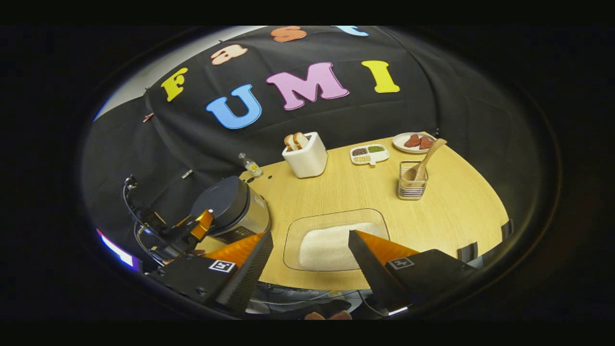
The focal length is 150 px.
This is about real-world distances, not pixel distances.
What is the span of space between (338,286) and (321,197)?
1.133 ft

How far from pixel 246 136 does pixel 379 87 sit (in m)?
0.894

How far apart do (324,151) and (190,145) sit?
91.2 centimetres

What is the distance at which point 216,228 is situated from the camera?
32.5cm

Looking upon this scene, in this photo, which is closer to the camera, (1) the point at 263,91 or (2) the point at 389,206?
(2) the point at 389,206

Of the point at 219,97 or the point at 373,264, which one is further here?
the point at 219,97

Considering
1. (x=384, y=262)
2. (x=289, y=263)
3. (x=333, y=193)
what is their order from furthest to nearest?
(x=333, y=193)
(x=289, y=263)
(x=384, y=262)

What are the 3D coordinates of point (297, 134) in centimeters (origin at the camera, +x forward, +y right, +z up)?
(55.3, -4.1, 22.8)

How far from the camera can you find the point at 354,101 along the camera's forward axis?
0.612 m

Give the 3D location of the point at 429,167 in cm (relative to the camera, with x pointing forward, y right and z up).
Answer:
(39.2, 46.3, 7.2)

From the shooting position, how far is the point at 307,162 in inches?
22.25

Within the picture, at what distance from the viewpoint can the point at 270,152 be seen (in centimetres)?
93.3

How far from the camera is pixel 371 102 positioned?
1.949ft

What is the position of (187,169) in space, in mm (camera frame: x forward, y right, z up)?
(774, -894, 124)

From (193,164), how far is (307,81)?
964 mm

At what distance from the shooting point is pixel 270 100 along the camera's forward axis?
64.7cm

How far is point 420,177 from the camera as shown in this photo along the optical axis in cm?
29.1

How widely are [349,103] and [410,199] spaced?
2.006 feet

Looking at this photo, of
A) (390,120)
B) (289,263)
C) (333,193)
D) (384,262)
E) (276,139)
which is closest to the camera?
(384,262)

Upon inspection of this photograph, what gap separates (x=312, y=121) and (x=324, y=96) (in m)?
0.186

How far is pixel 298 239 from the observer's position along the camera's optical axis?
0.392 meters

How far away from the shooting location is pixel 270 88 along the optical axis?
1.924 feet
